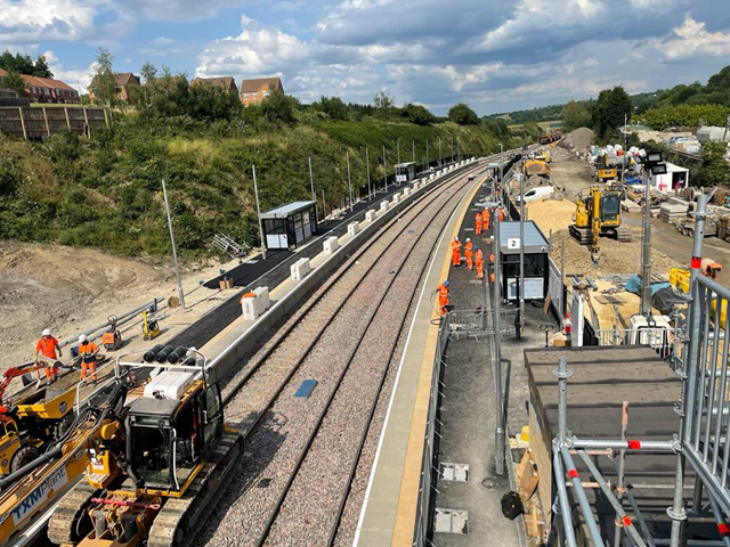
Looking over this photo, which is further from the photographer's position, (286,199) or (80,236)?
(286,199)

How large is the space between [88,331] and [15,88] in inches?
1799

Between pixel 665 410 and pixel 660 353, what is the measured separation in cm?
680

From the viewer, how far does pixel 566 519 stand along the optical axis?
3904 mm

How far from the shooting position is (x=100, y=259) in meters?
32.2

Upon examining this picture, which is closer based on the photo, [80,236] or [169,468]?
[169,468]

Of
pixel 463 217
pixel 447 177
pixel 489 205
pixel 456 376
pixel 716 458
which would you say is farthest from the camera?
pixel 447 177

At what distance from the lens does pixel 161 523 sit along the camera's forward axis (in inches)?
390

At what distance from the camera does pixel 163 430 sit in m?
10.0

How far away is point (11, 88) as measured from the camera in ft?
184

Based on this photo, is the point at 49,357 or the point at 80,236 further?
the point at 80,236

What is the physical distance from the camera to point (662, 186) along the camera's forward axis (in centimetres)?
6062

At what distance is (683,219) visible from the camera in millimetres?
44094

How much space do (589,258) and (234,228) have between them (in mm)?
24262

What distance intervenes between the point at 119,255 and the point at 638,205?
46.1 metres

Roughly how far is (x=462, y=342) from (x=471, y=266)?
32.9 feet

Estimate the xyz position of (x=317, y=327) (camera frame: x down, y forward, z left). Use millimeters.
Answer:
(2204, 21938, 1926)

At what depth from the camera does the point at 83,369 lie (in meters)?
15.0

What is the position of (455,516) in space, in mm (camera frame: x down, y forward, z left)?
(4724, 10461, -1759)

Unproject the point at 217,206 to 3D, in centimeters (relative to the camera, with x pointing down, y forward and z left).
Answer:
(-516, 4172, 1143)

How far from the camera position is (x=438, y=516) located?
10.5 meters

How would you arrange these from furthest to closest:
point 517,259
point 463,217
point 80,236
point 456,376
point 463,217 > point 80,236 > point 517,259 > point 456,376

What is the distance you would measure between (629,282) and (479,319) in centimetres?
845
